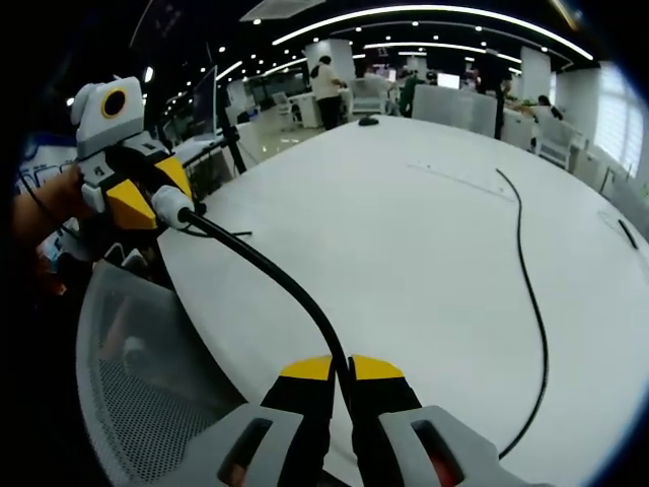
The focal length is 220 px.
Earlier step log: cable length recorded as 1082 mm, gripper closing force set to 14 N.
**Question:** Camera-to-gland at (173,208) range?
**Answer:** It's about 9.2cm away.

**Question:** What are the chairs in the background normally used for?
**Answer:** They are for people to sit on, usually while working at a desk.

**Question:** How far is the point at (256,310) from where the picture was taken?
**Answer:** Its depth is about 27.3cm.

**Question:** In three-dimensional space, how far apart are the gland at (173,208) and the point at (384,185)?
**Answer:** 43.2cm or so.

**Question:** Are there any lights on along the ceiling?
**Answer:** Yes, bright strips of light run along the ceiling.

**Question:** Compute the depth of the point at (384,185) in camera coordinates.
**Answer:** That's 45.2cm.

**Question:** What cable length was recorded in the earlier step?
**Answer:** 1082 mm

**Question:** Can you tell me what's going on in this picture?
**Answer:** Two grippers with yellow-and-black jaws hold a black cable and a light-coloured fitting above a white table, with people and desks in a bright office behind.

